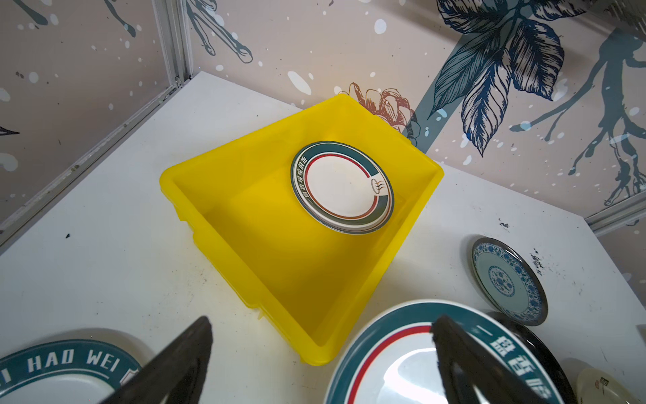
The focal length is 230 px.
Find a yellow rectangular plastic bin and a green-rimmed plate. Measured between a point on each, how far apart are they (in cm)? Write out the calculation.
Yellow rectangular plastic bin: at (303, 271), depth ≈ 32.5 cm
Green-rimmed plate: at (339, 182), depth ≈ 42.4 cm
Difference across the image ≈ 13.8 cm
Depth difference = 42.4 − 32.5 = 9.9 cm
Straight-line distance = √(difference across the image² + depth difference²) = √(13.8² + 9.9²) = 17.0 cm
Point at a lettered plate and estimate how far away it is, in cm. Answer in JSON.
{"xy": [70, 371], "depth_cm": 20.4}
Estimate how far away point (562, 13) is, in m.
0.393
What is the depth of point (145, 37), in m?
0.430
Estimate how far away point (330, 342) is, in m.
0.201
